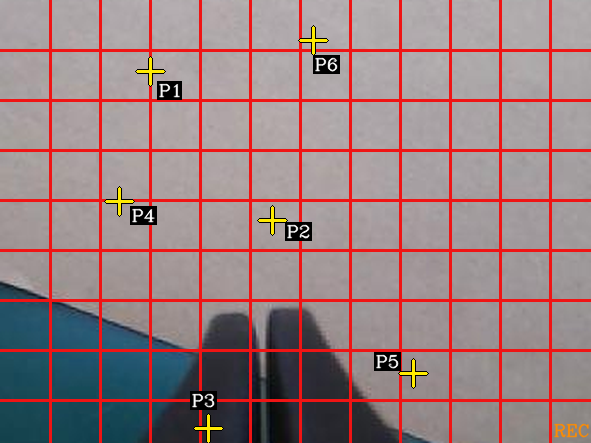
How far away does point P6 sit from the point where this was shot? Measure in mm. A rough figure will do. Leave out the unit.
221
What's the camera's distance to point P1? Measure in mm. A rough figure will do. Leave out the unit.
211
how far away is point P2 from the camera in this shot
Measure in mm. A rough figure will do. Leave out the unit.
211
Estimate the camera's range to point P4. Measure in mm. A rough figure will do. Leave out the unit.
204
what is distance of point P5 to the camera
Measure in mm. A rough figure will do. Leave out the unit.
212
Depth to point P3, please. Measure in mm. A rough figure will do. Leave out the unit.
87
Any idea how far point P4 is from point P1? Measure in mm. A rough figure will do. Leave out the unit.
35
